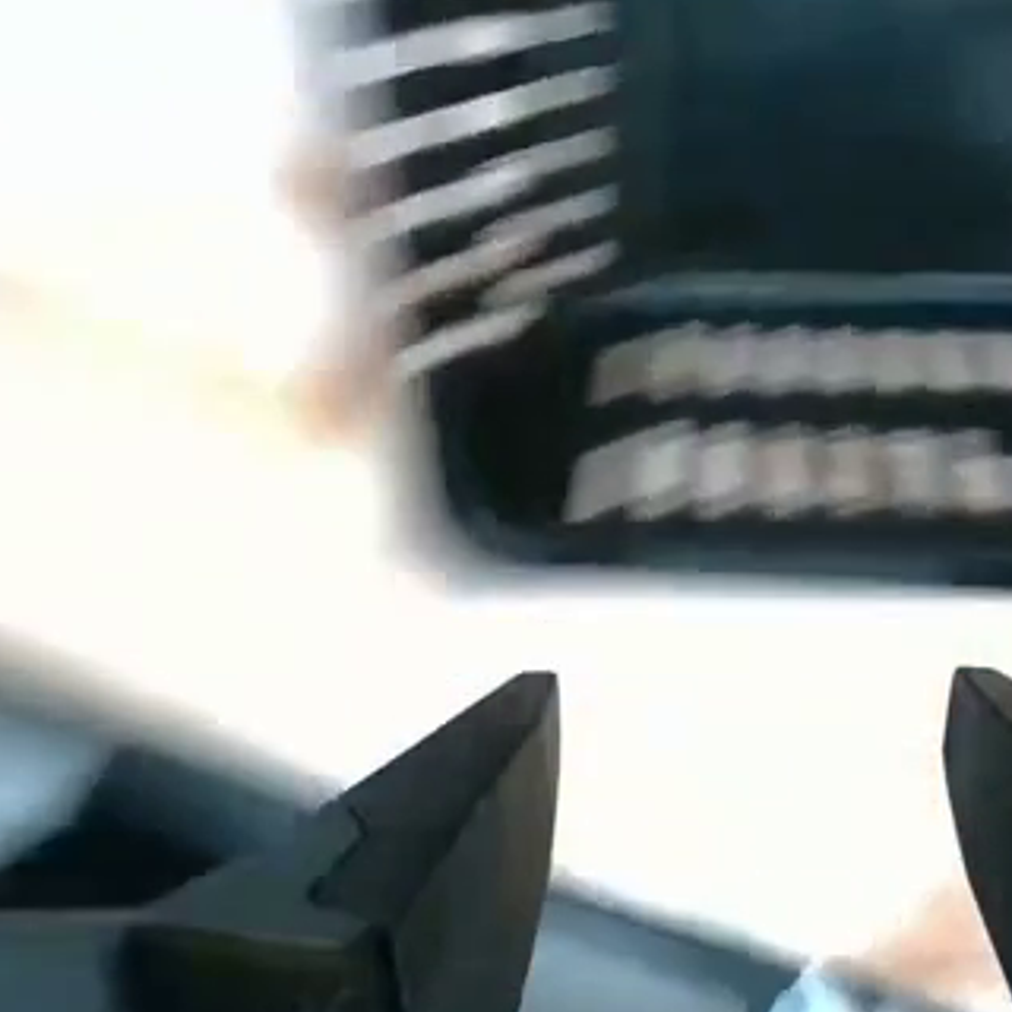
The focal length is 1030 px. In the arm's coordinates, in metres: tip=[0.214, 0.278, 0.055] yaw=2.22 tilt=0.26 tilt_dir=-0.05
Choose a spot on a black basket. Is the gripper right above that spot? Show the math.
Black basket: pixel (1010, 276)
Where the gripper would land: (790, 438)
Offset right in the image: about 0.030 m
Offset up in the image: about 0.028 m
Image right, in the arm's axes = (cos(yaw), sin(yaw)) = (cos(2.22), sin(2.22)) = (-0.605, 0.797)
Image up, in the arm's axes = (-sin(yaw), cos(yaw)) = (-0.797, -0.605)
Move = offset right * image right + offset up * image up = 0.030 * (-0.605, 0.797) + 0.028 * (-0.797, -0.605) = (-0.040, 0.007) m
New position = tip + move = (0.214, 0.278) + (-0.040, 0.007) = (0.174, 0.285) m
Length of the move = sqrt((-0.040)^2 + 0.007^2) = 0.041 m
Lined up (within 0.02 m)? 0.041 >= 0.02, so no
